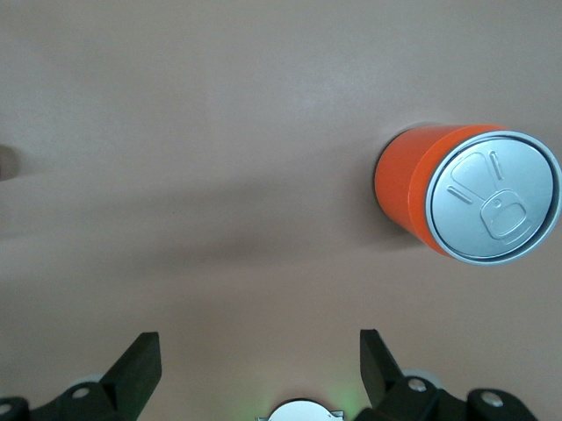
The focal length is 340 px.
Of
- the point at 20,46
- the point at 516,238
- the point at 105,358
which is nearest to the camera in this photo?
the point at 516,238

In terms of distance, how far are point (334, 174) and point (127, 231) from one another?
0.388m

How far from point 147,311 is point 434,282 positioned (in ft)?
1.820

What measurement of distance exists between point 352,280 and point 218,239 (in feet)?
0.864

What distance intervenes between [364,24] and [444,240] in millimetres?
365

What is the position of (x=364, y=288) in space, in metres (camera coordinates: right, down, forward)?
(0.156, 0.147, 0.647)

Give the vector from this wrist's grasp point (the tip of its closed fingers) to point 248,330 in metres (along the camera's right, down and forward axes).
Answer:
(-0.057, 0.174, 0.505)

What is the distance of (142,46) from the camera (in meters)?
0.546

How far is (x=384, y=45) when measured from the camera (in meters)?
0.545

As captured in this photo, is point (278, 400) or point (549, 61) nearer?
point (549, 61)

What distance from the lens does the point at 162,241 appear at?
0.625 metres

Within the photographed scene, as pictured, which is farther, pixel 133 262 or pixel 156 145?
pixel 133 262

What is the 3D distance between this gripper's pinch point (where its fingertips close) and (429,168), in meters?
0.323

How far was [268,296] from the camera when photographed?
2.135 ft

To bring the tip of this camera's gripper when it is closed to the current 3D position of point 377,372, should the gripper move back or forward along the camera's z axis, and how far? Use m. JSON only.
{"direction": "back", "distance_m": 0.043}

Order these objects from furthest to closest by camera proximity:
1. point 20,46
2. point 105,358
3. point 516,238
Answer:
point 105,358 → point 20,46 → point 516,238

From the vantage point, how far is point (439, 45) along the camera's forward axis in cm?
54.5

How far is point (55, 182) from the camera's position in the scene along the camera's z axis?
1.962ft

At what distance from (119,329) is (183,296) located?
152 millimetres

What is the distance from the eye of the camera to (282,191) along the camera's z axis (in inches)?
23.74

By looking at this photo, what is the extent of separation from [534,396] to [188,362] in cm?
72.1

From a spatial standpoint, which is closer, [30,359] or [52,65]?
[52,65]

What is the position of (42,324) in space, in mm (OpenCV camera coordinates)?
(-476, 224, 666)

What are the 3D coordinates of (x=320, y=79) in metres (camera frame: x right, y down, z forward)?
(0.062, -0.218, 0.558)

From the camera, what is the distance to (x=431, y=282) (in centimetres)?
64.4

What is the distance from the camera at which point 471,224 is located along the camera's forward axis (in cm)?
40.5

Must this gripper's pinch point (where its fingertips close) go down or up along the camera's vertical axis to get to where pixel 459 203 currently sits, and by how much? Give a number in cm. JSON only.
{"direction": "up", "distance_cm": 7.0}
